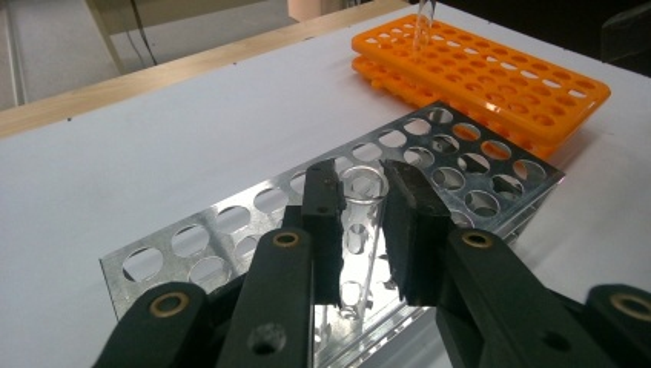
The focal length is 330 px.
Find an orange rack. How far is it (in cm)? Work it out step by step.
Location: (493, 72)
Edge pixels: (353, 37), (581, 123)
Size in pixels = √((581 - 353)² + (123 - 37)²) = 244 px
Actual size ≈ 24.4 cm
Depth = focal length · actual size / size in pixels = 330 · 24.4 / 244 = 33.0 cm
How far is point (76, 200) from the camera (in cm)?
28.1
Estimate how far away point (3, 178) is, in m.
0.297
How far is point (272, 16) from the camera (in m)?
2.255
